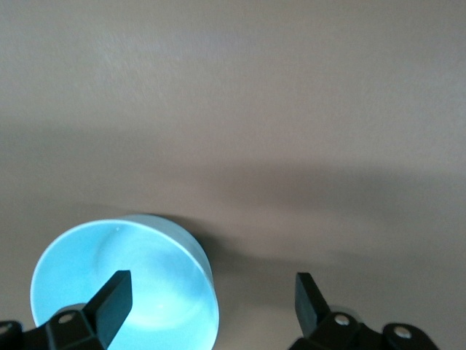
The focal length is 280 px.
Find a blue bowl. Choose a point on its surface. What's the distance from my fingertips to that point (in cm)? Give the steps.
Where the fingertips would meet: pixel (216, 278), depth ≈ 16.4 cm
Blue bowl: pixel (173, 315), depth ≈ 21.1 cm
Forward = object depth - fingertip depth = 21.1 - 16.4 = 4.7 cm
Right of the fingertips ≈ -3.5 cm
Down from the fingertips ≈ 4.5 cm
Total distance = √(forward² + right² + down²) = √(4.7² + (-3.5)² + 4.5²) = 7.4 cm
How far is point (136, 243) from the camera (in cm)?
20.4
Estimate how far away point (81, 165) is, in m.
0.204
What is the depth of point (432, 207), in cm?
19.2
